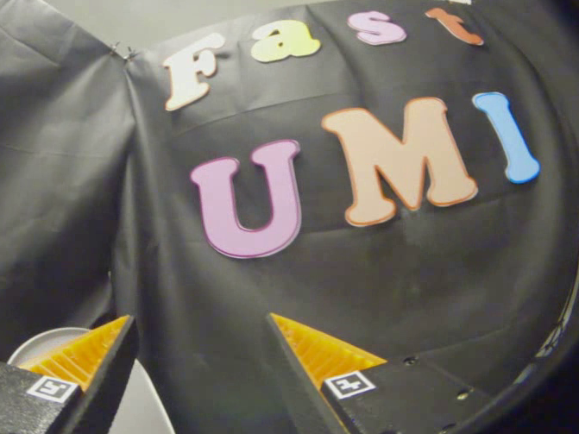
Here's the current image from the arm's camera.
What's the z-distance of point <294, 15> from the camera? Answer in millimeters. ~785 mm
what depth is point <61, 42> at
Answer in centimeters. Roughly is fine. ~56 cm
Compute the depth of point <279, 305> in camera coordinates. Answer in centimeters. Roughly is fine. ~60 cm
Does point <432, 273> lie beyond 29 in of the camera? no
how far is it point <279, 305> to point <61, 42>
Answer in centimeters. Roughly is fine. ~125 cm
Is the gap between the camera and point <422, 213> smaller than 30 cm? no
